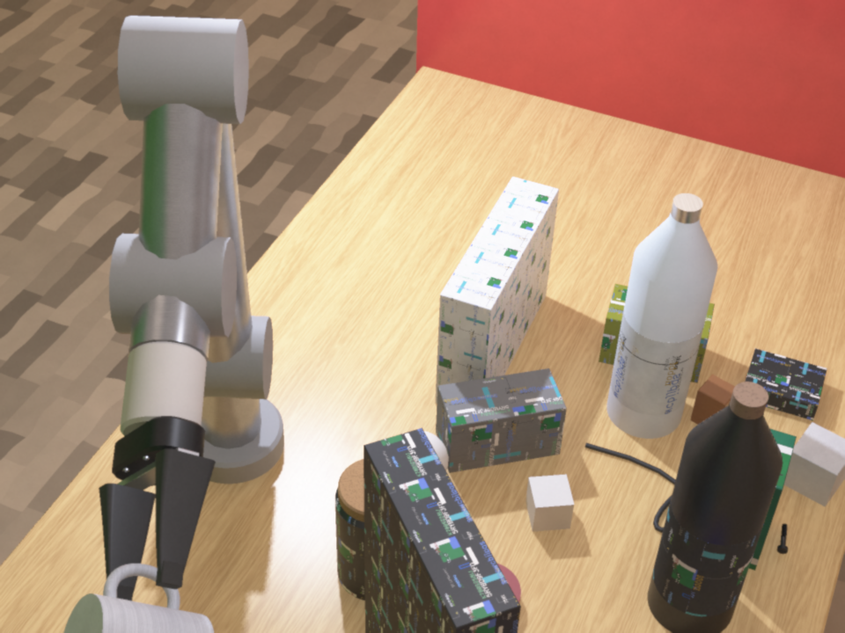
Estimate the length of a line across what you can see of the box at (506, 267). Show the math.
Actual span: about 26.9 cm
Edge pixels: (446, 383), (550, 186)
Apparent span = sqrt((550 - 446)^2 + (383 - 186)^2) = 223 px
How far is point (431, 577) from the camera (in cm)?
97.3
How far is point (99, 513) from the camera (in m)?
1.38
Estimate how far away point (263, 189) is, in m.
3.08
